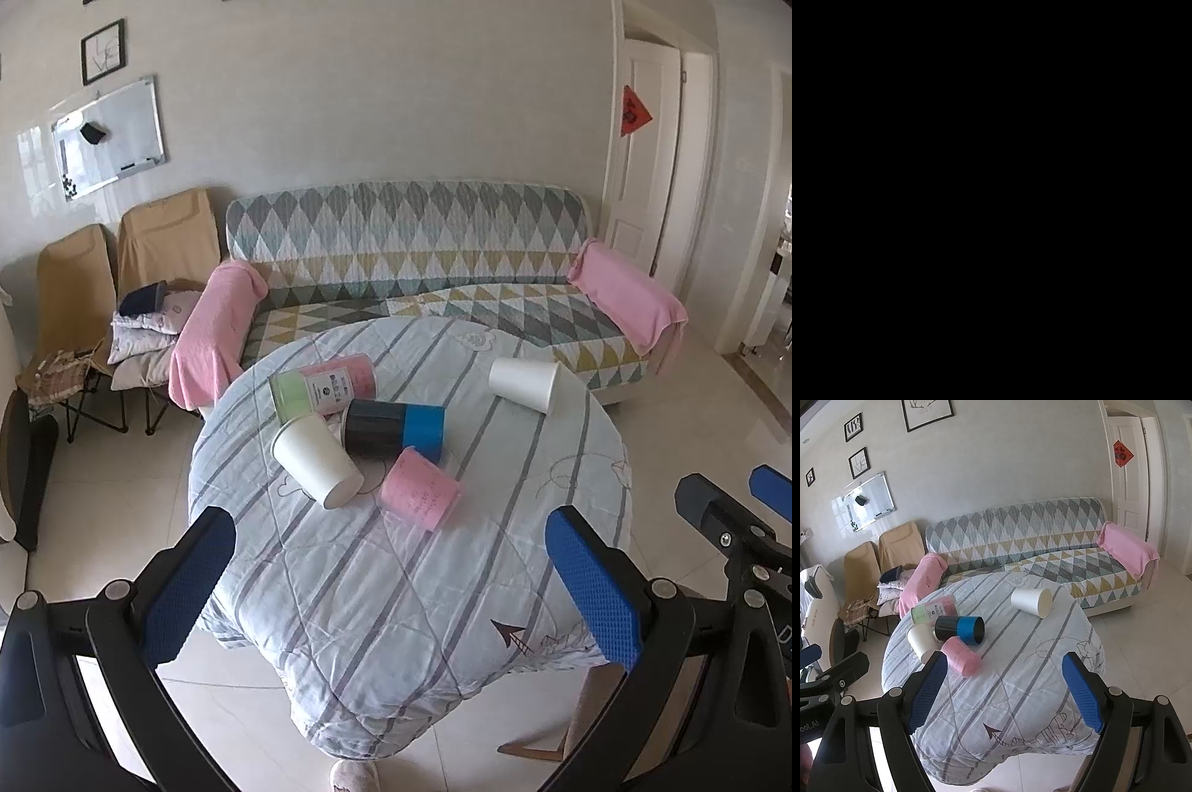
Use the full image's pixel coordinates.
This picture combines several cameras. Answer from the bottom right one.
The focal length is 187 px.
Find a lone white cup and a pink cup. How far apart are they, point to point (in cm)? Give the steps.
Lone white cup: pixel (1031, 601), depth ≈ 42.3 cm
Pink cup: pixel (960, 659), depth ≈ 33.4 cm
Difference across the image ≈ 18.2 cm
Depth difference = 42.3 - 33.4 = 8.9 cm
Straight-line distance = sqrt(difference across the image^2 + depth difference^2) = sqrt(18.2^2 + 8.9^2) = 20.3 cm
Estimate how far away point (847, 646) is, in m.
1.365
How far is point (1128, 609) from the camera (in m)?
1.264
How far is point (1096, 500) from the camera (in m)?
1.328
